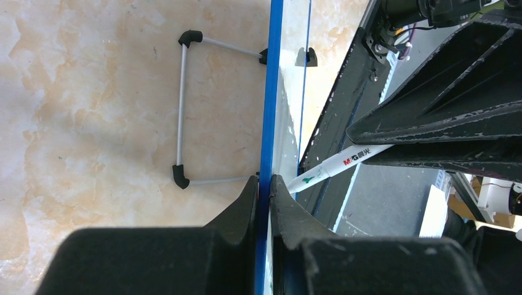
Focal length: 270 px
**Question:** Is the marker at pixel 345,161 within a radius of 20 millimetres around the gripper fingertips? Write 1 for yes and 0 for no. Write "missing" for anything that's not in the picture.
**Answer:** 0

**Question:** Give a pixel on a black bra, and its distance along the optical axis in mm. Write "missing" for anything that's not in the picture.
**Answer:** missing

